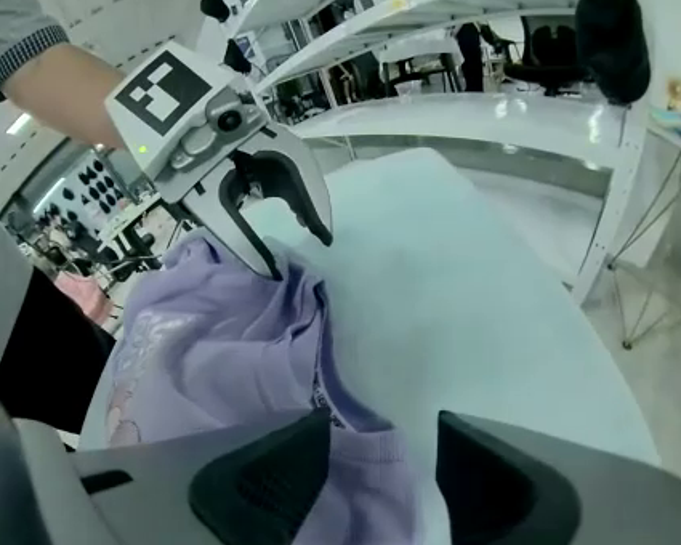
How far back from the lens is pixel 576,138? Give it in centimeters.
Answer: It's 38 centimeters away.
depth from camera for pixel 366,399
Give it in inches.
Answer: Roughly 5 inches from the viewpoint.
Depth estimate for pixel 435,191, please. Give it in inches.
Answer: Approximately 11 inches.
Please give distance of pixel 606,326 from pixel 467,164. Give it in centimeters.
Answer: 116 centimeters
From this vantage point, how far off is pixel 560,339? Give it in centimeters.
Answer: It's roughly 11 centimeters from the lens.
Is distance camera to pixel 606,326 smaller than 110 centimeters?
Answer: Yes
